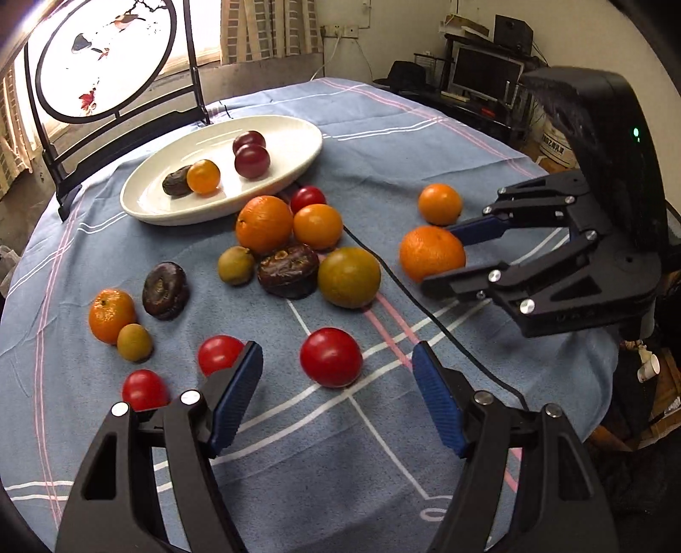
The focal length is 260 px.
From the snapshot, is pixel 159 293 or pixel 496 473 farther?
pixel 159 293

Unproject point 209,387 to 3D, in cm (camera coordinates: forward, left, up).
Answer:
(7.8, 4.4, -3.7)

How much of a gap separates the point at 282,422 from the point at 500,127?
1.127 m

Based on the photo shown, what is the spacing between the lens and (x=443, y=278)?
0.140m

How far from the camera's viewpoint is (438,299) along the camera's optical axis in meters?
0.166

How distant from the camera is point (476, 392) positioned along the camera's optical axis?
71 millimetres

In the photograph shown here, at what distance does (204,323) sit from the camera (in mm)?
154

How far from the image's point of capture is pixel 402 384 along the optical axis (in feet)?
0.428

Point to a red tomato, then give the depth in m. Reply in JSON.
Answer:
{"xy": [331, 357], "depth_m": 0.119}

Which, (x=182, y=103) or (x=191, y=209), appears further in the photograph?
(x=182, y=103)

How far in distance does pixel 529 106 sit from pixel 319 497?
1.510m

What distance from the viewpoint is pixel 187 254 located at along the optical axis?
0.197 meters

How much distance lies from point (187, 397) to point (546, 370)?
0.184 metres

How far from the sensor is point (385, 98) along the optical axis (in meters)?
0.486

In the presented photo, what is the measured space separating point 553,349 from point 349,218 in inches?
7.54

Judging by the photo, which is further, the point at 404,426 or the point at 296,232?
the point at 296,232

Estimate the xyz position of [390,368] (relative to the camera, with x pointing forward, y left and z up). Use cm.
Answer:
(13.7, -3.0, -4.9)

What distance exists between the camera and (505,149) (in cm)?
33.5
